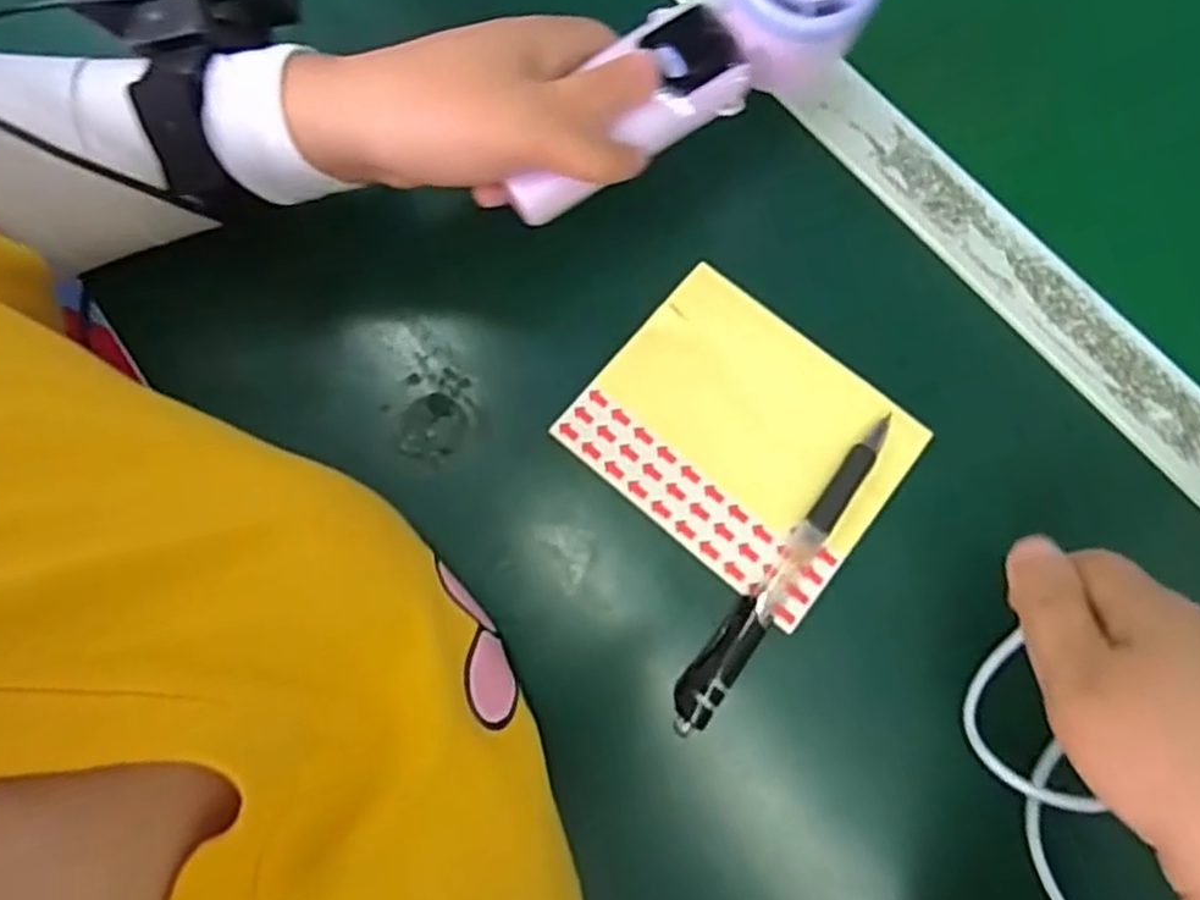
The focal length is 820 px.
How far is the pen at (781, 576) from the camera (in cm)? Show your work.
Edges: (885, 417), (677, 729)
True size parallel to the image plane ≈ 14.2 cm
Size in pixels = sqrt((885 - 677)^2 + (729 - 417)^2) = 375 px
Depth = focal length * true size / size in pixels = 820 * 14.2 / 375 = 31.1 cm
